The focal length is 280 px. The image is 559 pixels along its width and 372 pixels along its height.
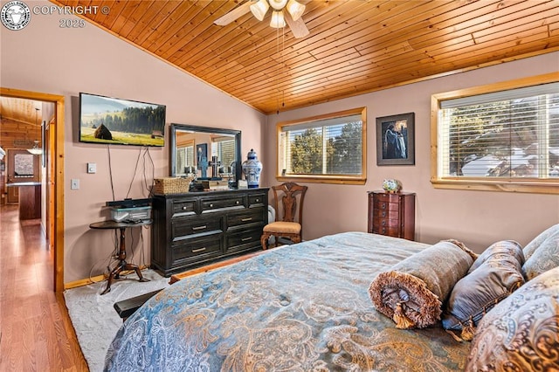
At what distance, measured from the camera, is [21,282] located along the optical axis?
334 centimetres

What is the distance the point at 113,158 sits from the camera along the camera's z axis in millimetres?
3551

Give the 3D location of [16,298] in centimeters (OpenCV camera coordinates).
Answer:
(-270, 115, 291)

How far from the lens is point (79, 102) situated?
326 centimetres

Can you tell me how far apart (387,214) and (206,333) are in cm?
281

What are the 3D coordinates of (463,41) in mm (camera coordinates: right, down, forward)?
(1732, -1362, 2674)

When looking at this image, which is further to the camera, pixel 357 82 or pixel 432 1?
pixel 357 82

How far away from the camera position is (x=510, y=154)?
2887 mm

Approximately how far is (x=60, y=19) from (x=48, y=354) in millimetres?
3333

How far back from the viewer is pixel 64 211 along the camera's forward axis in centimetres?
321

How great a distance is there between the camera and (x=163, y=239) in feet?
11.7

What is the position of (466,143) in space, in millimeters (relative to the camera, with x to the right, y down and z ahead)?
(2095, -474, 3174)

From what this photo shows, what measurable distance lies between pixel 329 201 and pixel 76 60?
3.71m

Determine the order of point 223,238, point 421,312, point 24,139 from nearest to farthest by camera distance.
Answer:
point 421,312 → point 223,238 → point 24,139

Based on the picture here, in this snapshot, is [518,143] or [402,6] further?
[518,143]

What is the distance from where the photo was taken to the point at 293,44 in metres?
3.18

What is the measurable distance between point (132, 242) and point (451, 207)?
3.97m

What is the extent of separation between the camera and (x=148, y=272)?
3.71m

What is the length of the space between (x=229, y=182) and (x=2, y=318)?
9.62 feet

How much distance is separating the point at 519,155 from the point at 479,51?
1.10m

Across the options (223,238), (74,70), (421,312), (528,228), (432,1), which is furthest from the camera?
(223,238)

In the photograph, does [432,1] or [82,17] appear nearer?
[432,1]

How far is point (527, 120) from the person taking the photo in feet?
9.14
